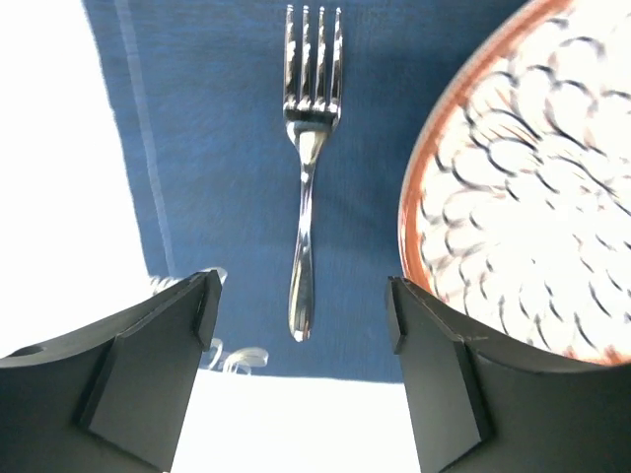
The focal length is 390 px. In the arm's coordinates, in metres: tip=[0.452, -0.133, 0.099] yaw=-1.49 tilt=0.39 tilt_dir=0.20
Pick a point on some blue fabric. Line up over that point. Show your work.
Blue fabric: at (200, 118)
Going straight down, the gripper lands at: (311, 210)
Offset right in the image ~ -0.054 m
Offset up in the image ~ 0.049 m
Image right, in the arm's axes = (cos(yaw), sin(yaw)) = (cos(-1.49), sin(-1.49)) = (0.081, -0.997)
Image up, in the arm's axes = (-sin(yaw), cos(yaw)) = (0.997, 0.081)
Move = offset right * image right + offset up * image up = -0.054 * (0.081, -0.997) + 0.049 * (0.997, 0.081) = (0.044, 0.058) m
New position = tip + move = (0.452, -0.133) + (0.044, 0.058) = (0.496, -0.075) m
Distance to move = sqrt(0.044**2 + 0.058**2) = 0.073 m
Lined up before the move (within 0.02 m)? 0.073 >= 0.02, so no
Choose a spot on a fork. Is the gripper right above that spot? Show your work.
Fork: at (312, 113)
Going straight down, the gripper lands at: (311, 210)
Offset right in the image ~ 0.001 m
Offset up in the image ~ 0.052 m
Image right, in the arm's axes = (cos(yaw), sin(yaw)) = (cos(-1.49), sin(-1.49)) = (0.081, -0.997)
Image up, in the arm's axes = (-sin(yaw), cos(yaw)) = (0.997, 0.081)
Move = offset right * image right + offset up * image up = 0.001 * (0.081, -0.997) + 0.052 * (0.997, 0.081) = (0.052, 0.003) m
New position = tip + move = (0.452, -0.133) + (0.052, 0.003) = (0.504, -0.130) m
Distance to move = sqrt(0.052**2 + 0.003**2) = 0.052 m
Lined up (within 0.02 m)? 0.052 >= 0.02, so no
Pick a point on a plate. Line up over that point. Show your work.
Plate: at (516, 206)
Going straight down, the gripper lands at: (311, 210)
Offset right in the image ~ 0.104 m
Offset up in the image ~ 0.010 m
Image right, in the arm's axes = (cos(yaw), sin(yaw)) = (cos(-1.49), sin(-1.49)) = (0.081, -0.997)
Image up, in the arm's axes = (-sin(yaw), cos(yaw)) = (0.997, 0.081)
Move = offset right * image right + offset up * image up = 0.104 * (0.081, -0.997) + 0.010 * (0.997, 0.081) = (0.018, -0.103) m
New position = tip + move = (0.452, -0.133) + (0.018, -0.103) = (0.470, -0.236) m
Distance to move = sqrt(0.018**2 + (-0.103)**2) = 0.105 m
Lined up before the move (within 0.02 m)? 0.105 >= 0.02, so no
